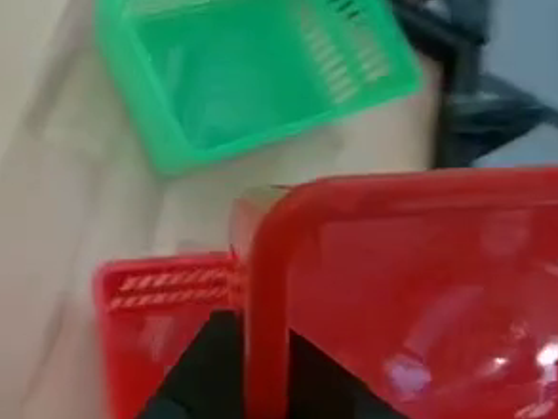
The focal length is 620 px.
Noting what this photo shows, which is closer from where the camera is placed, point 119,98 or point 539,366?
point 539,366

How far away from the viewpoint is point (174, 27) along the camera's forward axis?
0.344m

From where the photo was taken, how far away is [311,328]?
129 mm

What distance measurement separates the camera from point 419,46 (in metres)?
0.444

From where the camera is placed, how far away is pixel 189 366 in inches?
3.22

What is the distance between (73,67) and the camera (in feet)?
1.037

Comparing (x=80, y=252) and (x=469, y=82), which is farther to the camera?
(x=469, y=82)

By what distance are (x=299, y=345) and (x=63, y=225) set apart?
220 millimetres

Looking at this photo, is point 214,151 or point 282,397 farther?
point 214,151

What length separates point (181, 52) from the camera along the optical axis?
0.343 metres

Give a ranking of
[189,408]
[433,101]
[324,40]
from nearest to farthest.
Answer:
[189,408], [324,40], [433,101]

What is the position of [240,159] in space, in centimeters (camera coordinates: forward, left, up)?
(34.4, 2.3, 2.8)

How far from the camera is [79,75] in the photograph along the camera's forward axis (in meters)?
0.316

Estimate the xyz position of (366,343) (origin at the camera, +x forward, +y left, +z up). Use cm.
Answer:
(13.5, -1.8, -2.9)

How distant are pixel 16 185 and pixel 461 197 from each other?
0.248m

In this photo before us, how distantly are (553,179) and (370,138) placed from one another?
12.41 inches

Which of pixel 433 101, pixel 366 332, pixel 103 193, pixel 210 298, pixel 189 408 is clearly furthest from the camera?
pixel 433 101

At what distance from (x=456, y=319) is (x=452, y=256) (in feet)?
0.048

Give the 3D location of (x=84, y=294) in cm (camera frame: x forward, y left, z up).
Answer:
(27.7, 9.2, -4.0)

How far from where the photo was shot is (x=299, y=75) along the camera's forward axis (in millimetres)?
377

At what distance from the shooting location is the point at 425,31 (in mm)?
440

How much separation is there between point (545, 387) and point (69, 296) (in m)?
0.201
